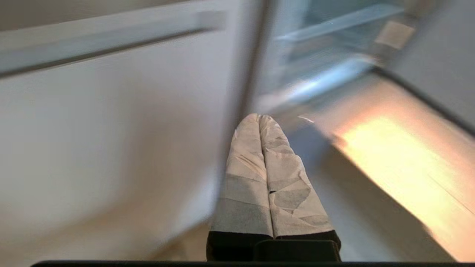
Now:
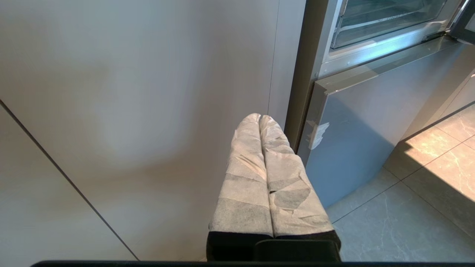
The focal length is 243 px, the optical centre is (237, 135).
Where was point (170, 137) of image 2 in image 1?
[98, 199]
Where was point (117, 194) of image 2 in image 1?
[42, 256]
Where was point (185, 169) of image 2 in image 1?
[119, 215]
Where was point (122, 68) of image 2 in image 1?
[28, 168]
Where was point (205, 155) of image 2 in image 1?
[139, 199]
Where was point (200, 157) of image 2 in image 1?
[134, 202]
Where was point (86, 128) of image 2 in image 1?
out of view
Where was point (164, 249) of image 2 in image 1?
out of view
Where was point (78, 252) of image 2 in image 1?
out of view
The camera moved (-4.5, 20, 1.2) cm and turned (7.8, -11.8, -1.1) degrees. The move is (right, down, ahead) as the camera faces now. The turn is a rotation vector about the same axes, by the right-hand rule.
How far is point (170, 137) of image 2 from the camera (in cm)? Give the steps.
In image 1: (98, 199)
Lens distortion: small
Corrected for the turn = (98, 199) rotated by (-7.8, 11.8, 1.1) degrees = (152, 226)
Parallax in y = 226 - 137 = 89 px
Pixels from centre = 226 - 135 = 91 px
Depth = (focal length * move down - pixels from centre * move ahead) / parallax = (243 * 20 - 91 * 1.2) / 89 = (4860 - 109.2) / 89 = 4750.8 / 89 = 53.4 cm
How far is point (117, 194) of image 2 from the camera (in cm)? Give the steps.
In image 1: (42, 256)
Lens distortion: small
Corrected for the turn = (42, 256) rotated by (-7.8, 11.8, 1.1) degrees = (101, 277)
Parallax in y = 277 - 194 = 83 px
Pixels from centre = 277 - 135 = 142 px
Depth = (focal length * move down - pixels from centre * move ahead) / parallax = (243 * 20 - 142 * 1.2) / 83 = (4860 - 170.4) / 83 = 4689.6 / 83 = 56.5 cm
